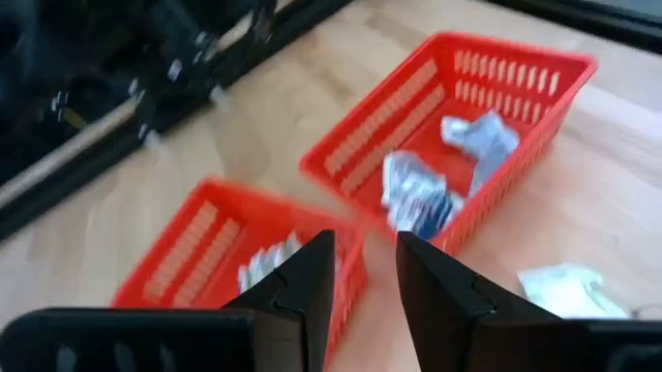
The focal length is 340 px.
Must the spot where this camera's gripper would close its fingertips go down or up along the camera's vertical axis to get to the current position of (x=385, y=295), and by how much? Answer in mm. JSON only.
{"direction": "down", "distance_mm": 49}

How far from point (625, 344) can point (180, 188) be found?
1.285 feet

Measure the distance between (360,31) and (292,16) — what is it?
11.9cm

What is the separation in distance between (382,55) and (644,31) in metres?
0.217

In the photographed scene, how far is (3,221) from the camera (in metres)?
0.459

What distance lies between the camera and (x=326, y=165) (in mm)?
238

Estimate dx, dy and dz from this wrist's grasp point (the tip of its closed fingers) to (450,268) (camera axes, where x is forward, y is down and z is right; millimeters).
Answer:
(-31, 0, 17)

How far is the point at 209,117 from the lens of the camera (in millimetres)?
436

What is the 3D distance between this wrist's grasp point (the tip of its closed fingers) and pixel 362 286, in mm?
116

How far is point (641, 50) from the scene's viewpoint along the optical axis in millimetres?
248

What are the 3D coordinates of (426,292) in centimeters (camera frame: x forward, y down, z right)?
(7.9, 2.4, 2.2)

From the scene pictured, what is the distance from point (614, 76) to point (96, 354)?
326 millimetres

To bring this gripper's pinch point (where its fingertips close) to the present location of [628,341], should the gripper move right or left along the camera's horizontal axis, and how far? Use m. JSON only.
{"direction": "right", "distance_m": 0.021}

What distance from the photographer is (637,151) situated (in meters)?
0.208

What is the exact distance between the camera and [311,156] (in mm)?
229

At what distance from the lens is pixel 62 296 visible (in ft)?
1.126

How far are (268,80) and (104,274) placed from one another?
288 millimetres

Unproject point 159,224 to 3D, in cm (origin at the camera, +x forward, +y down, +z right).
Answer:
(34.8, 3.7, -18.2)

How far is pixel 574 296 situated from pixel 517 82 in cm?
13.9

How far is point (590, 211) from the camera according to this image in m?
0.199

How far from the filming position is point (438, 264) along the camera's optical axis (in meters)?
0.081

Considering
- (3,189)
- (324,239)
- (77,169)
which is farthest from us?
(3,189)

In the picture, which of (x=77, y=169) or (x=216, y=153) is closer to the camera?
(x=216, y=153)

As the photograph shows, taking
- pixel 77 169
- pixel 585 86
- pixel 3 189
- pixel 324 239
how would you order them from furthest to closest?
pixel 3 189
pixel 77 169
pixel 585 86
pixel 324 239

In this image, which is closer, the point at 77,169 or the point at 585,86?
the point at 585,86

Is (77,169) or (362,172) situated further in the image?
(77,169)

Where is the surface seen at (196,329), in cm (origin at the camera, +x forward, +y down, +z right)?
(3.5, 1.5, -1.4)
